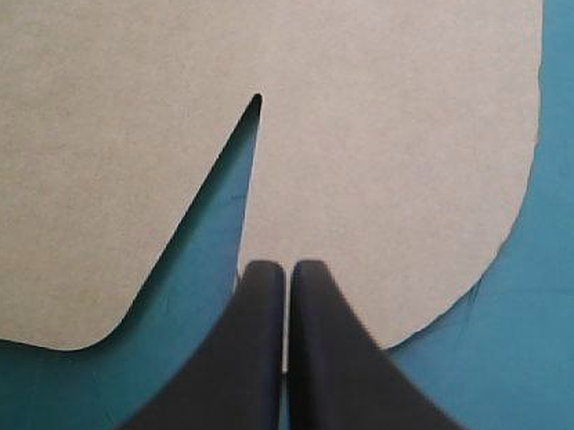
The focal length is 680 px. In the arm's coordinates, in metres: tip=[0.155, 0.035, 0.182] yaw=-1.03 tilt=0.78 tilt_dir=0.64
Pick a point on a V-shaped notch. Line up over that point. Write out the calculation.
V-shaped notch: at (238, 163)
Spot straight below the gripper: (308, 360)
Gap right in the picture ~ -0.025 m
Gap up in the picture ~ 0.065 m
Picture right, in the arm's axes = (cos(yaw), sin(yaw)) = (cos(-1.03), sin(-1.03)) = (0.515, -0.857)
Picture up, in the arm's axes = (-sin(yaw), cos(yaw)) = (0.857, 0.515)
Move = gap right * picture right + gap up * picture up = -0.025 * (0.515, -0.857) + 0.065 * (0.857, 0.515) = (0.043, 0.055) m
Target = tip + move = (0.155, 0.035) + (0.043, 0.055) = (0.198, 0.090) m
Length of the move = sqrt(0.043**2 + 0.055**2) = 0.070 m
Lined up already (within 0.02 m)? 0.070 >= 0.02, so no
